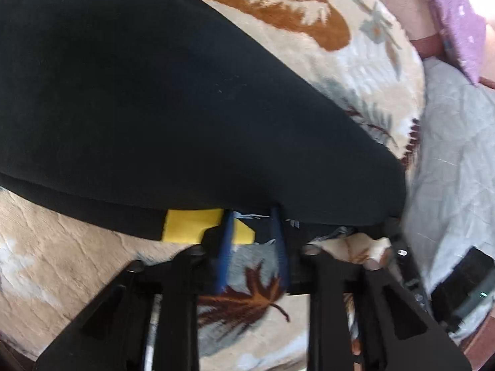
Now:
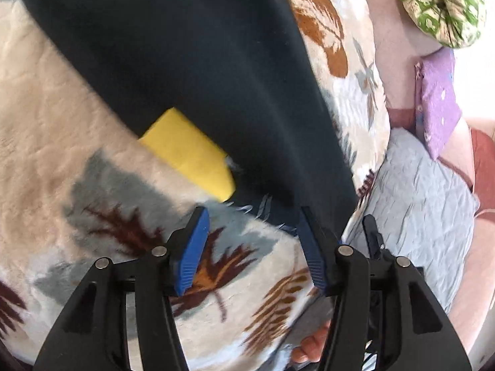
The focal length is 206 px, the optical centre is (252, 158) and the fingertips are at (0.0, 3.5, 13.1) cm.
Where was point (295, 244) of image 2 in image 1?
[345, 239]
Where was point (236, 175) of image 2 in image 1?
[249, 222]
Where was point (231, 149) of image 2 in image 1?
[234, 205]
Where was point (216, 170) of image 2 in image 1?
[230, 229]
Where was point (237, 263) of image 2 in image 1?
[284, 279]
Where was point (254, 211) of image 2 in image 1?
[283, 240]
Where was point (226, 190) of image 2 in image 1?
[247, 239]
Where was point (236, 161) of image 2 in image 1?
[244, 212]
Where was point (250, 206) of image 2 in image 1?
[277, 238]
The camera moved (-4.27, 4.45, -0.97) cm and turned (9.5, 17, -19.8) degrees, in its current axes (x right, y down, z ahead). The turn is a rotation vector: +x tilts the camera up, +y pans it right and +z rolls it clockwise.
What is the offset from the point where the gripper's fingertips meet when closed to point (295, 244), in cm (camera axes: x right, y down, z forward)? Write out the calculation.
Match in image 1: (345, 239)
Lens distortion: too large to triangulate
Depth by eye ~ 19.6 cm
Right of the camera ~ 4.4 cm
Down from the camera ~ 8.9 cm
From the fingertips = (right, down, depth) - fingertips = (4.4, 8.9, 19.6) - (0.0, 3.5, 13.1) = (4.4, 5.4, 6.5) cm
Between the fingers? no
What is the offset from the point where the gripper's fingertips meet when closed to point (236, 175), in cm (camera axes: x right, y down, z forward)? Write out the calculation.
Match in image 1: (249, 222)
Lens distortion: small
Without the rotation = (249, 222) rotated by (-9.5, -17, 19.8) degrees = (153, 250)
Shift in x = 153 - 236 = -83 px
Pixels from centre = 153 - 252 = -99 px
Depth = (focal length * move right - pixels from centre * move ahead) / shift = (206 * (-4.27) - (-99) * (-0.97)) / (-83) = (-879.62 - 96.03) / (-83) = -975.65 / (-83) = 11.8 cm
Right of the camera = (x - centre x) * depth / focal length = (236 - 252) * 11.8 / 206 = -0.9 cm
Down from the camera = (y - centre y) * depth / focal length = (175 - 158) * 11.8 / 206 = 1.0 cm
From the fingertips = (right, down, depth) - fingertips = (-0.9, 1.0, 11.8) - (0.0, 3.5, 13.1) = (-0.9, -2.5, -1.3) cm
Between the fingers? no
